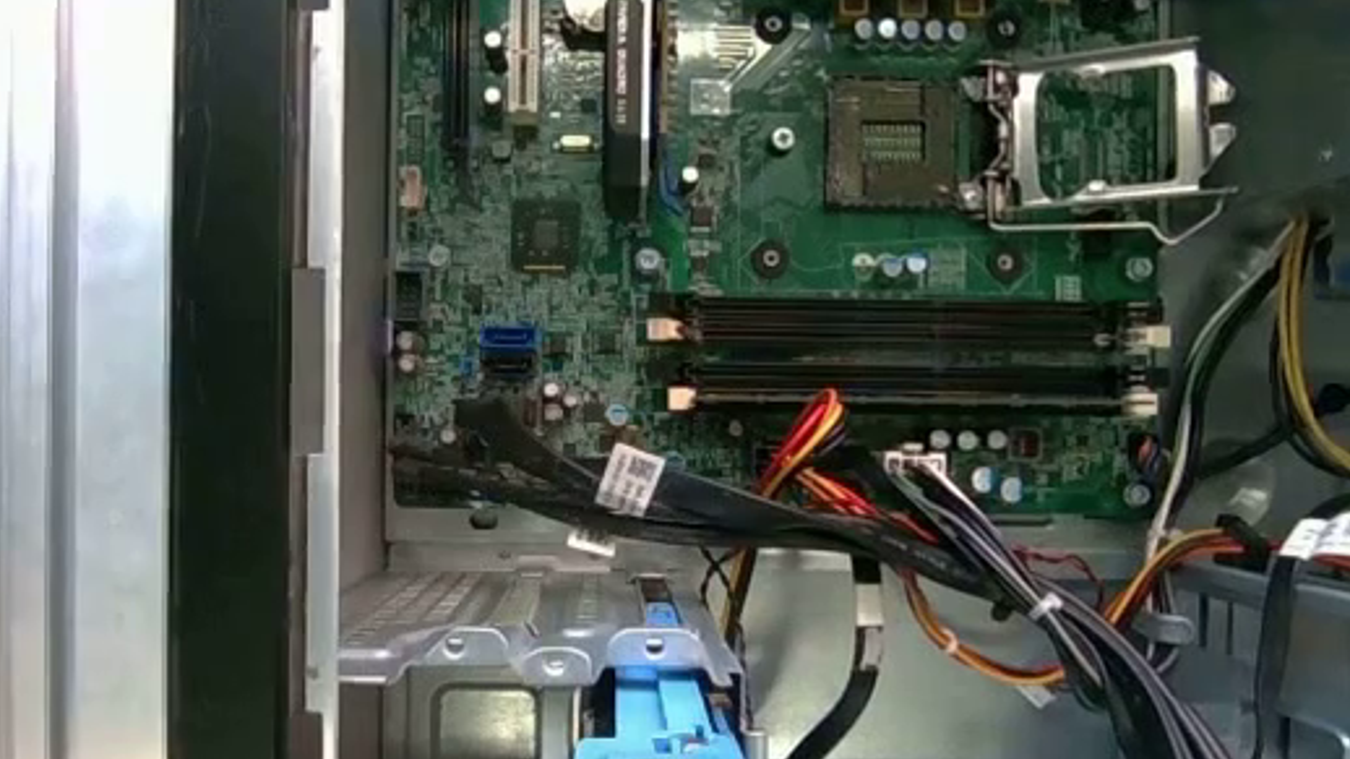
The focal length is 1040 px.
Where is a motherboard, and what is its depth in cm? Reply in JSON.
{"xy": [712, 35], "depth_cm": 32.8}
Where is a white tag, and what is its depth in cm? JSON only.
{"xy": [631, 478], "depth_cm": 25.6}
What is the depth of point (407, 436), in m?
0.32
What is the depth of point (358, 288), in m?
0.29
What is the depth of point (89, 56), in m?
0.34
